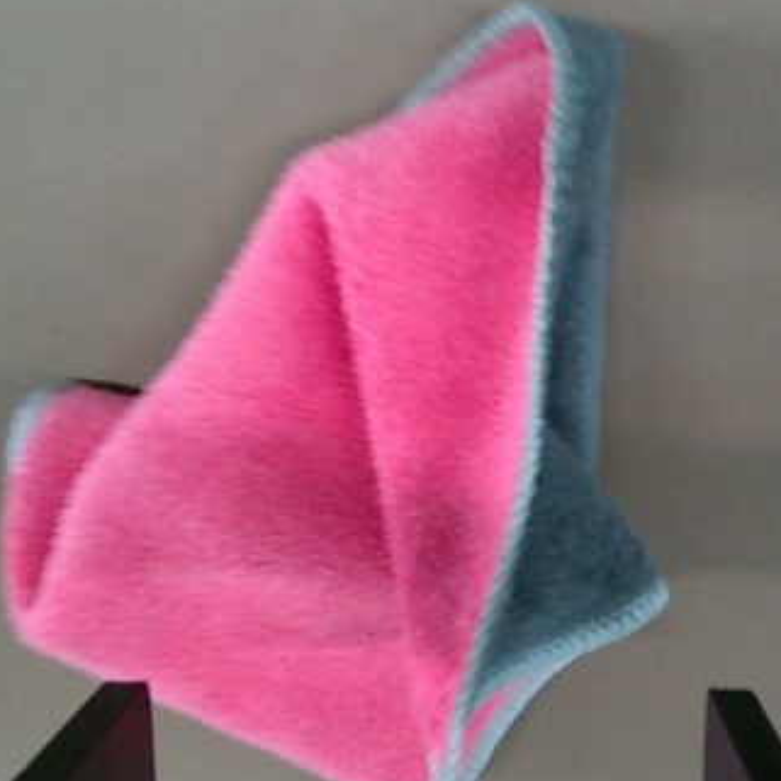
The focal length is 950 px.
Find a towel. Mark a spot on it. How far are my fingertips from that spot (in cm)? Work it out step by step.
Where the fingertips would meet: pixel (438, 706), depth ≈ 16.4 cm
Towel: pixel (344, 536), depth ≈ 21.4 cm
Ahead = object depth - fingertip depth = 21.4 - 16.4 = 5.0 cm
Right of the fingertips ≈ -2.5 cm
Down from the fingertips ≈ -2.0 cm
Straight-line distance = sqrt(ahead^2 + right^2 + down^2) = sqrt(5.0^2 + (-2.5)^2 + (-2.0)^2) = 5.9 cm
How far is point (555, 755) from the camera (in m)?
0.267
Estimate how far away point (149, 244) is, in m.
0.213
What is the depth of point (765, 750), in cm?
12.6
